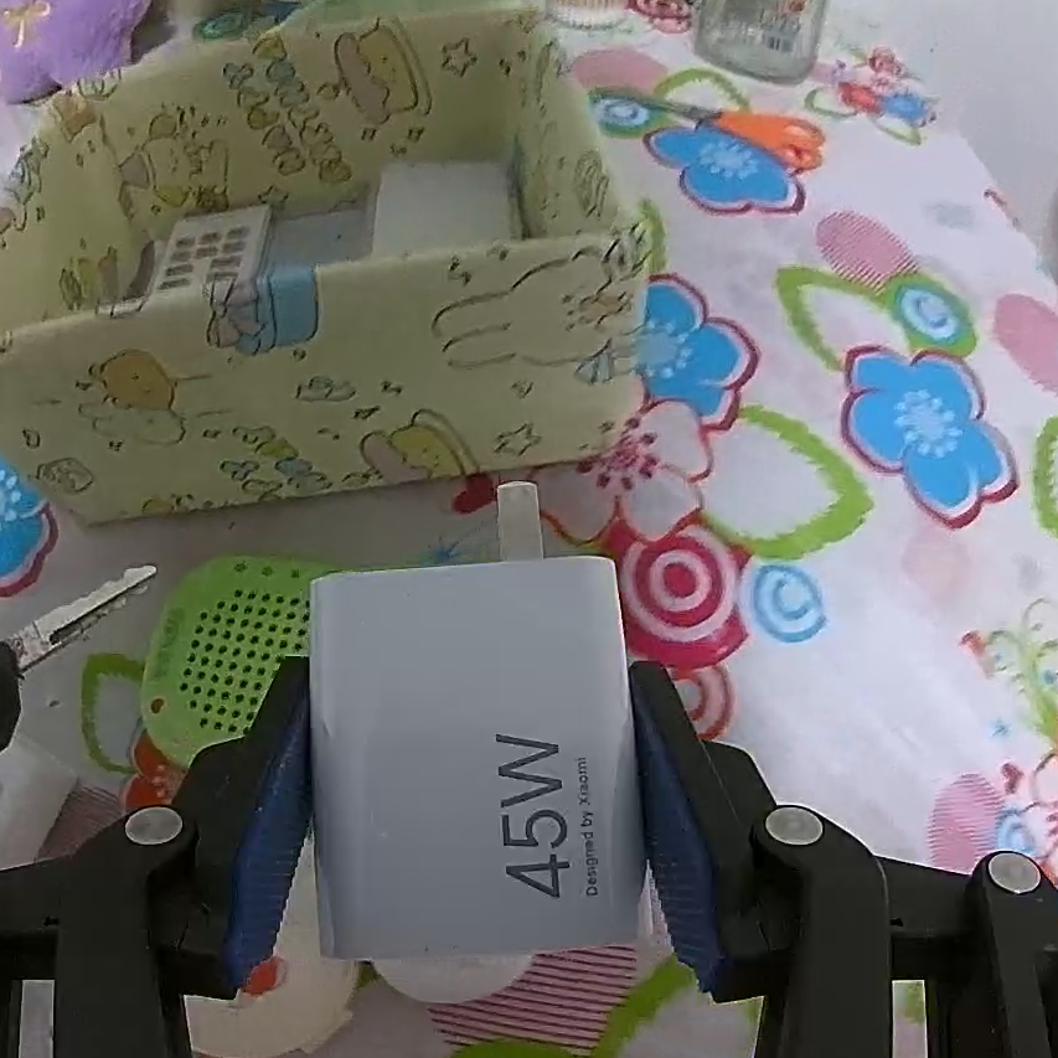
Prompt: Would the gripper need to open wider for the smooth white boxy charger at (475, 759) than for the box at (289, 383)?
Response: no

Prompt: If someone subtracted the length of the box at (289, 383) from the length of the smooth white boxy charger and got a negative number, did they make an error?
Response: no

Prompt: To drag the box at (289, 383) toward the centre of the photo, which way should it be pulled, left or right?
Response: right

